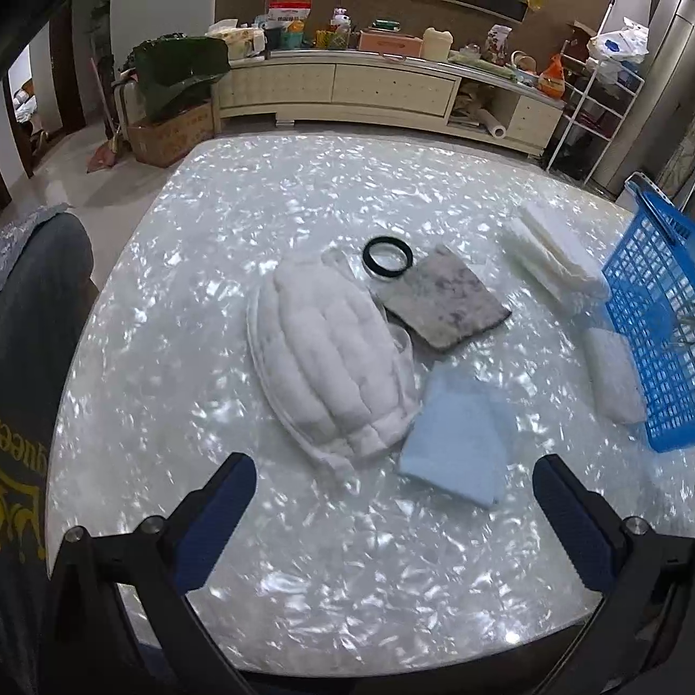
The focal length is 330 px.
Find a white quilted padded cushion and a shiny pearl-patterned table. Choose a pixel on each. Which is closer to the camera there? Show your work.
White quilted padded cushion: at (328, 364), depth ~ 20.0 cm
Shiny pearl-patterned table: at (279, 225), depth ~ 28.1 cm
Depths: 20.0 < 28.1
Closer: white quilted padded cushion
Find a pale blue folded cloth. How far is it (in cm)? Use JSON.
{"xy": [455, 443], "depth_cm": 21.0}
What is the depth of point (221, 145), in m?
0.35
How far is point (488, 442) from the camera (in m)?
0.21
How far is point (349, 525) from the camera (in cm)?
17.6
